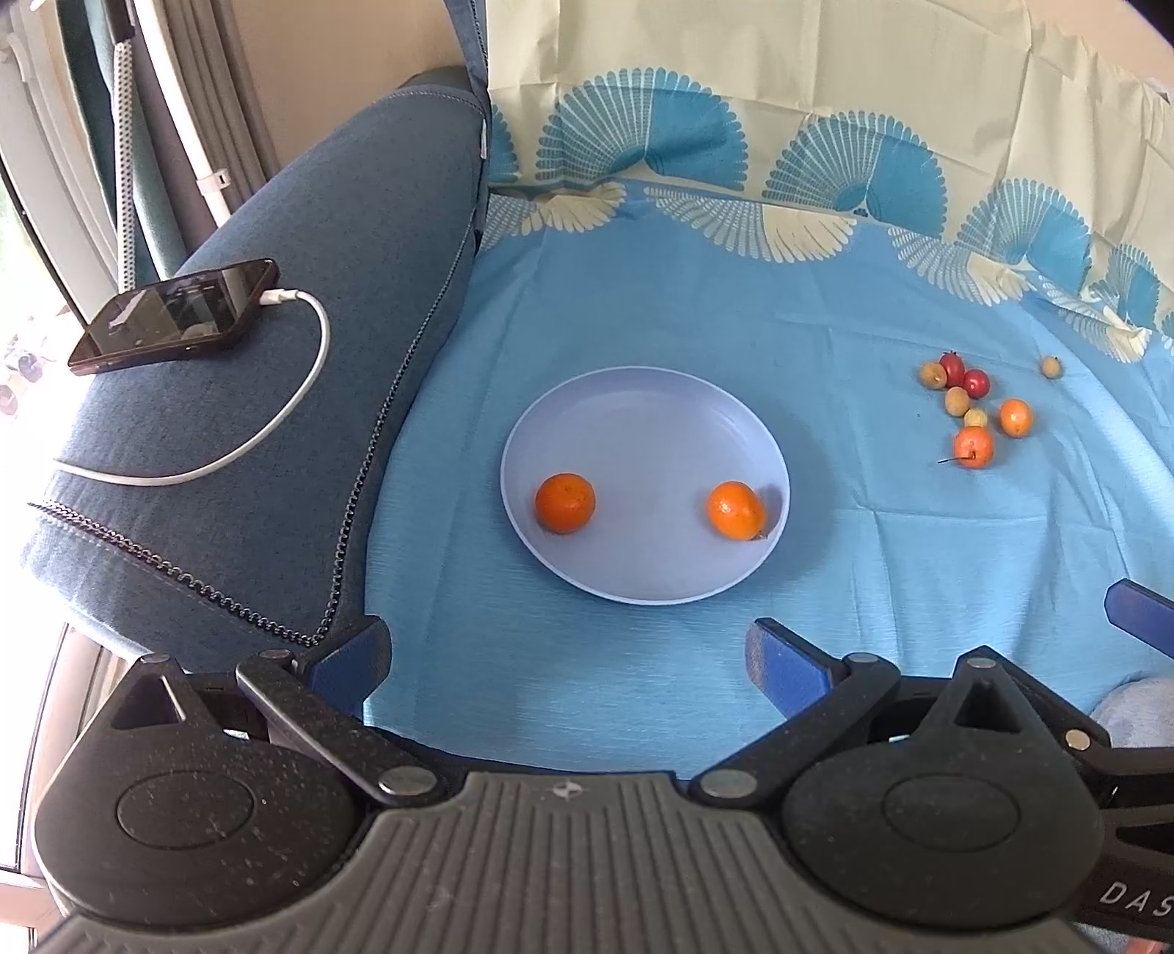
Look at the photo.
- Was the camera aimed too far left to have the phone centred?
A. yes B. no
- B
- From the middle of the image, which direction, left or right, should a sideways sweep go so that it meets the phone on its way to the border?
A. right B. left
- B
